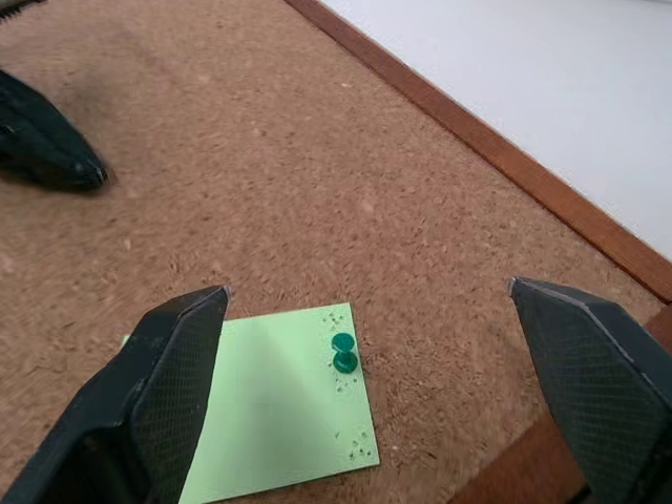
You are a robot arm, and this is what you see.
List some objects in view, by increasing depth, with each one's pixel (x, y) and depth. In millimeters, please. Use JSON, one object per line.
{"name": "green paper note", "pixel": [279, 414], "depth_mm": 120}
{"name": "green push pin", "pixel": [344, 360], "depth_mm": 127}
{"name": "cork board", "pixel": [248, 151], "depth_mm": 184}

